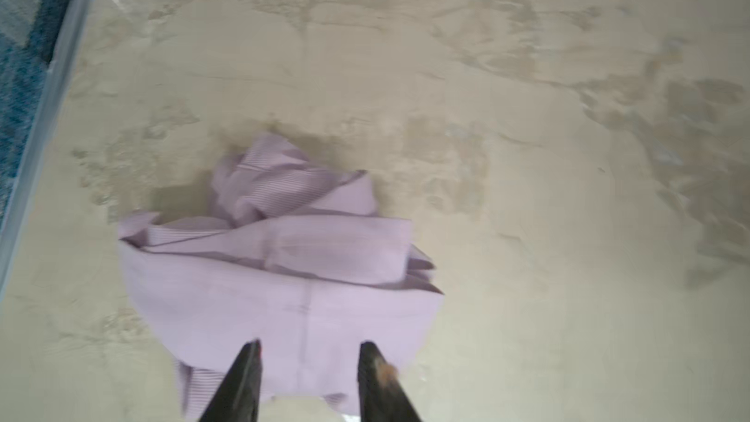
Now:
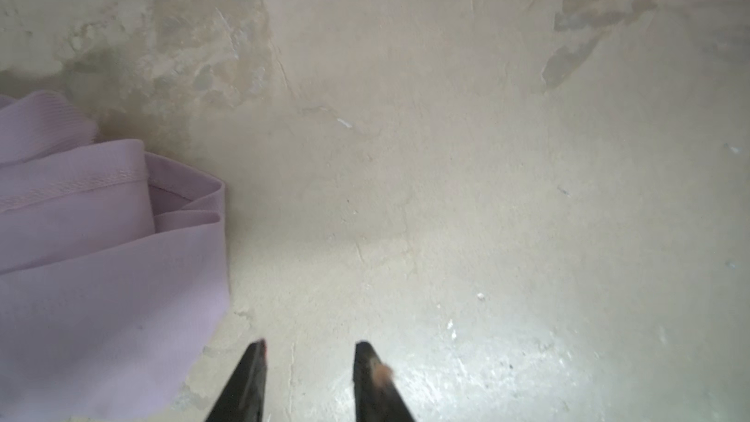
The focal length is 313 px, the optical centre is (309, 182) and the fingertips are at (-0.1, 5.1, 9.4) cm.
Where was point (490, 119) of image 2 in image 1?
[639, 295]
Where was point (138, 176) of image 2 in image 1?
[408, 247]
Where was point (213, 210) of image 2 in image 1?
[431, 283]
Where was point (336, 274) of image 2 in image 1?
[501, 363]
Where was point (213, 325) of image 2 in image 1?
[406, 366]
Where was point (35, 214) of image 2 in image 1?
[367, 252]
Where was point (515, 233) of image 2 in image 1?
[649, 386]
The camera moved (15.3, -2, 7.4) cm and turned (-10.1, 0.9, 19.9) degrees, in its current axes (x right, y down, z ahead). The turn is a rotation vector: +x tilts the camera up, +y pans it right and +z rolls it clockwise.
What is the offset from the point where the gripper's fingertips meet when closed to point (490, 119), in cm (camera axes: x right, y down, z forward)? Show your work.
Same point in image 1: (639, 295)
Lens distortion: small
With the camera's turn undone = (639, 295) rotated by (10.1, -0.9, -19.9) degrees = (633, 123)
Shift in x = 633 - 490 = 143 px
Pixels from centre = 633 - 309 = 324 px
Depth = (focal length · move right - pixels from centre · move ahead) / shift = (313 · 15.3 - 324 · 7.4) / 143 = (4788.9 - 2397.6) / 143 = 2391.3 / 143 = 16.7 cm
Right of the camera ≈ 9.7 cm
Down from the camera ≈ -3.1 cm
From the fingertips = (right, down, depth) - fingertips = (9.7, -3.1, 16.7) - (-0.1, 5.1, 9.4) = (9.8, -8.2, 7.3) cm
Between the fingers? no
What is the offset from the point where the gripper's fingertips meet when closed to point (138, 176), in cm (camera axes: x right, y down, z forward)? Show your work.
Same point in image 1: (408, 247)
Lens distortion: small
With the camera's turn undone = (408, 247) rotated by (10.1, -0.9, -19.9) degrees = (408, 156)
Shift in x = 408 - 138 = 270 px
Pixels from centre = 408 - 309 = 99 px
Depth = (focal length · move right - pixels from centre · move ahead) / shift = (313 · 15.3 - 99 · 7.4) / 270 = (4788.9 - 732.6) / 270 = 4056.3 / 270 = 15.0 cm
Right of the camera = (x - centre x) · depth / focal length = (138 - 309) · 15.0 / 313 = -8.2 cm
Down from the camera = (y - centre y) · depth / focal length = (176 - 182) · 15.0 / 313 = -0.3 cm
From the fingertips = (right, down, depth) - fingertips = (-8.2, -0.3, 15.0) - (-0.1, 5.1, 9.4) = (-8.1, -5.4, 5.6) cm
Between the fingers? no
